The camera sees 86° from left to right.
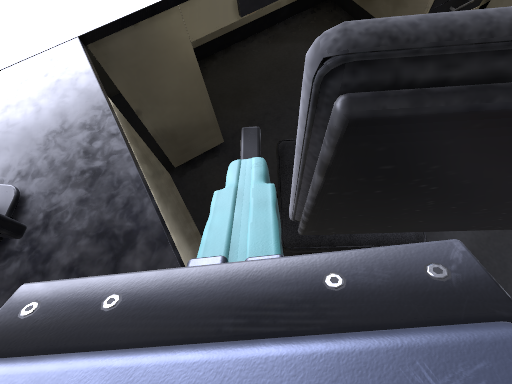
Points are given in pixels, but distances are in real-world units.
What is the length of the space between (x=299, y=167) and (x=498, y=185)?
0.652 feet

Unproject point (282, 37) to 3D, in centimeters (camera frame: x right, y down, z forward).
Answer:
(18.9, -110.4, 196.1)

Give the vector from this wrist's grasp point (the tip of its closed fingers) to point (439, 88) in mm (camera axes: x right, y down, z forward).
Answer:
(110, -50, 7)

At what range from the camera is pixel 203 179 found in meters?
1.541

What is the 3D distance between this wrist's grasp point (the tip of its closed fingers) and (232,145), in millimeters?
1495

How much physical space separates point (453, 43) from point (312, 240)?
2.558ft

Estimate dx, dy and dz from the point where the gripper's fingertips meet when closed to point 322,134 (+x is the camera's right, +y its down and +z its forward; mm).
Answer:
(59, -38, 76)

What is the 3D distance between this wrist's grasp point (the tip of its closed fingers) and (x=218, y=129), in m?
1.305

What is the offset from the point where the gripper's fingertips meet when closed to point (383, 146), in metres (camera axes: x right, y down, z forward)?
(0.094, -0.023, 0.044)

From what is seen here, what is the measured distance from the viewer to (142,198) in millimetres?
522

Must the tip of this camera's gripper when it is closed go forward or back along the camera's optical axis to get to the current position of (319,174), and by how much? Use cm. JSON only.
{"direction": "forward", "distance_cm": 9.8}

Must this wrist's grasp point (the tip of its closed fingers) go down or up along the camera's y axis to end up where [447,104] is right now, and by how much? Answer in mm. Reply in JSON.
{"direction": "up", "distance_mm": 40}

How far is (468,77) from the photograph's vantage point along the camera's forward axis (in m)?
0.165

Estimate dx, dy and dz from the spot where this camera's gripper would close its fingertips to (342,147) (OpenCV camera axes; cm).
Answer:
(6.5, -2.2, 4.4)

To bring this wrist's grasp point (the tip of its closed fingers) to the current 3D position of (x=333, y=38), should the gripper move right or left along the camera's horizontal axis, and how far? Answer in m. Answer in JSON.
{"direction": "right", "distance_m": 0.048}

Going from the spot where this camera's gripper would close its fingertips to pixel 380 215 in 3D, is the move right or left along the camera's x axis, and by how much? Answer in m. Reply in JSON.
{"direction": "right", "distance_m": 0.178}

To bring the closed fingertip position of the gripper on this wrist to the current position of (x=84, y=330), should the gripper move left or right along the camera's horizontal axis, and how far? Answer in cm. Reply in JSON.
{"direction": "left", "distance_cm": 3.3}

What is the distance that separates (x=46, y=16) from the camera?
2.603 ft

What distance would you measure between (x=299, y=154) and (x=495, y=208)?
0.288 metres

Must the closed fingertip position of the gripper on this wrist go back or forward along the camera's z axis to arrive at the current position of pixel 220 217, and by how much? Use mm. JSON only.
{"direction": "back", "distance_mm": 47}
